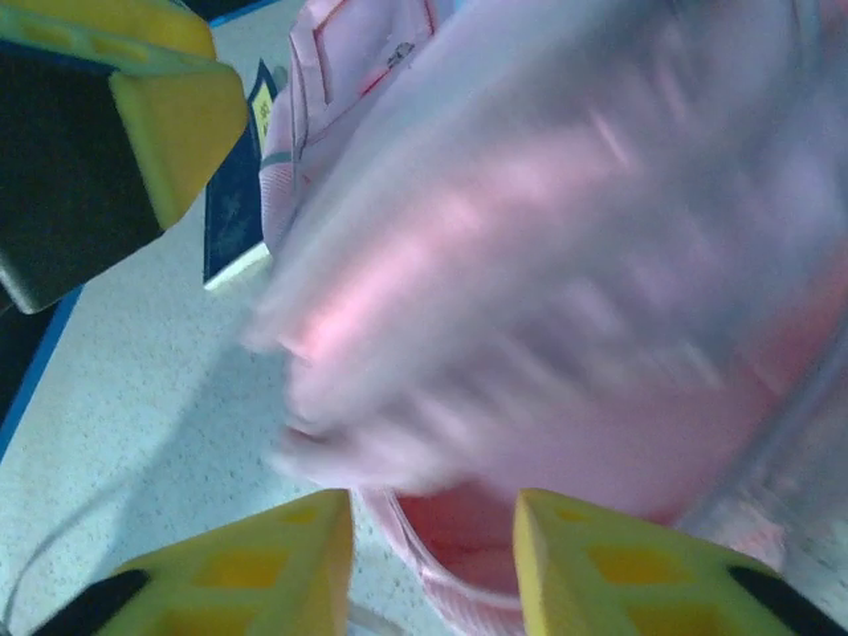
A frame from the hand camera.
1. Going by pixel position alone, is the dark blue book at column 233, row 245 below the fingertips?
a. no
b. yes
a
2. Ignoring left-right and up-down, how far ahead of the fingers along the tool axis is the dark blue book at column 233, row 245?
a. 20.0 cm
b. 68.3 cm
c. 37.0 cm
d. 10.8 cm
c
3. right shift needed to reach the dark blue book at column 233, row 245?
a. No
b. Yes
a
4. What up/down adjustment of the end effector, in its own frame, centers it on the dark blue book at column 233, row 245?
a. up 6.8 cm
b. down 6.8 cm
b
